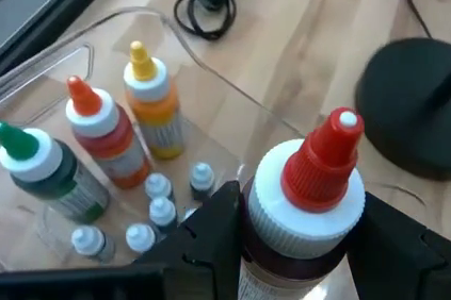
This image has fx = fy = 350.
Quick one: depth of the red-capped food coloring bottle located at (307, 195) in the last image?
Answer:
approximately 3.1 in
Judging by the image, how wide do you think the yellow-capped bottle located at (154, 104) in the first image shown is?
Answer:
approximately 1.2 in
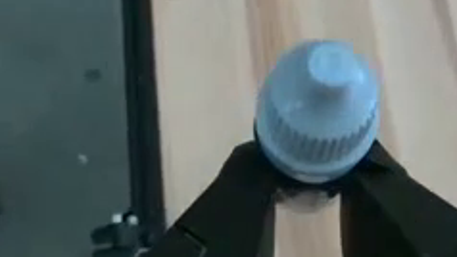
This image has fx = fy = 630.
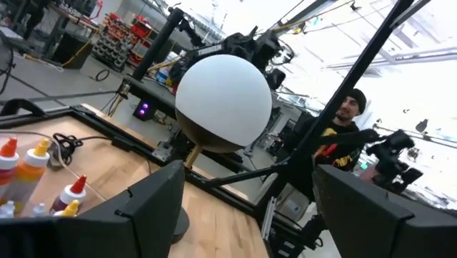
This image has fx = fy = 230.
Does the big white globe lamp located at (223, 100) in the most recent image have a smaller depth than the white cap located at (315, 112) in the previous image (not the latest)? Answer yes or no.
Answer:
no
